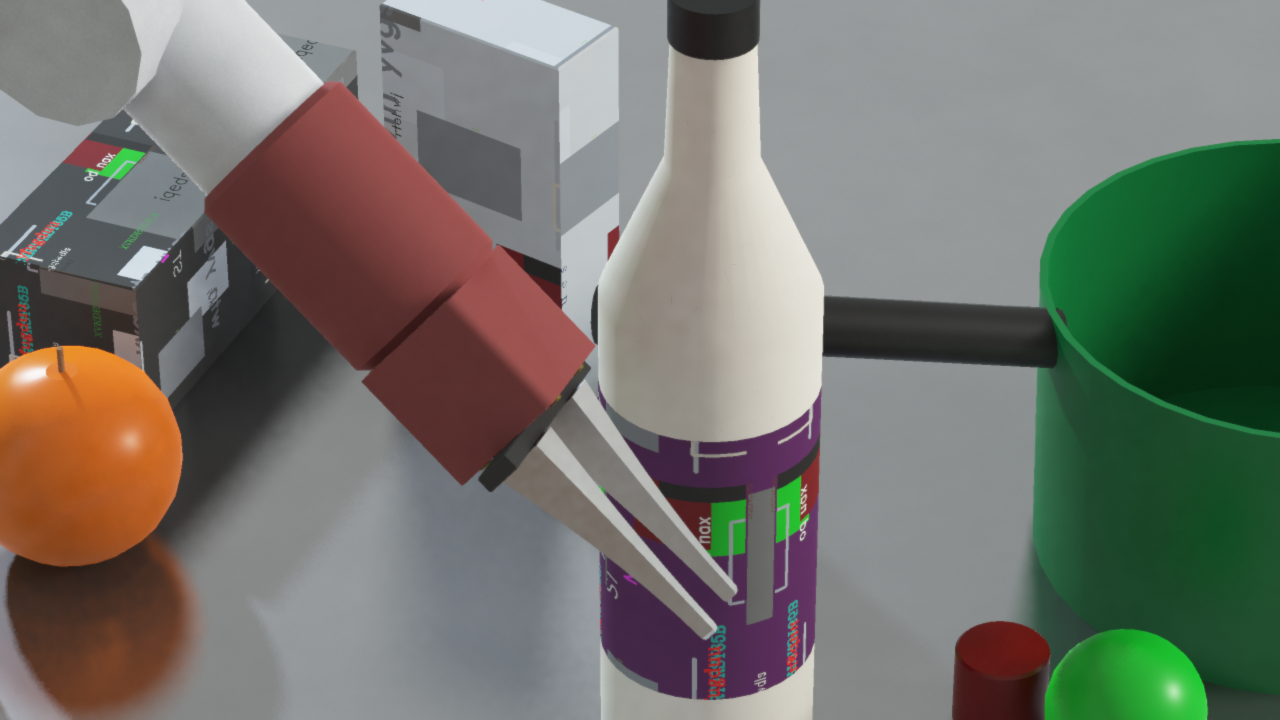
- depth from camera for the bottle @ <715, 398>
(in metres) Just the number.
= 1.49
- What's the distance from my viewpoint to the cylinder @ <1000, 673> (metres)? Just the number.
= 1.59
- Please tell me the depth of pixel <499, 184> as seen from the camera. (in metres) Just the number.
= 1.72
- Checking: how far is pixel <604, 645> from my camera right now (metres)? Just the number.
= 1.58
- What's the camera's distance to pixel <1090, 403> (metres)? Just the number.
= 1.61
